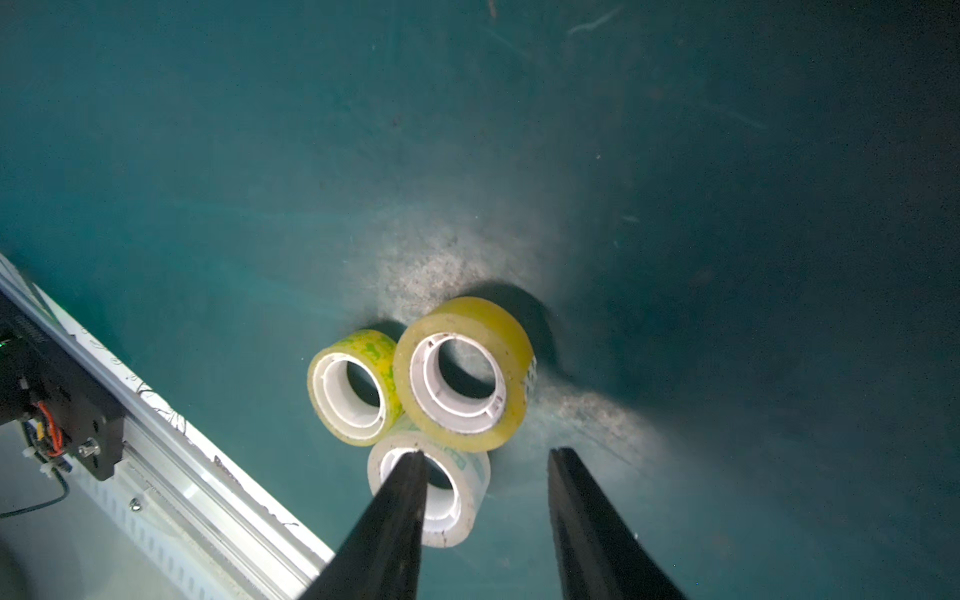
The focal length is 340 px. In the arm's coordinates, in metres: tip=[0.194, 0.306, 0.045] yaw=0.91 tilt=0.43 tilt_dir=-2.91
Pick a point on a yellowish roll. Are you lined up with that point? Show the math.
Yellowish roll: pixel (468, 423)
Going straight down, the gripper lands at: (499, 440)
Error right in the image ≈ -0.012 m
Error up in the image ≈ 0.002 m
Image right, in the arm's axes = (cos(yaw), sin(yaw)) = (cos(0.91), sin(0.91)) = (0.614, 0.790)
Image up, in the arm's axes = (-sin(yaw), cos(yaw)) = (-0.790, 0.614)
Move = error right × image right + error up × image up = -0.012 × (0.614, 0.790) + 0.002 × (-0.790, 0.614) = (-0.009, -0.008) m
Goal = tip + move = (0.194, 0.306) + (-0.009, -0.008) = (0.185, 0.298) m
Length of the move = √((-0.009)² + (-0.008)²) = 0.012 m
Lined up (within 0.02 m)? 0.012 < 0.02, so yes
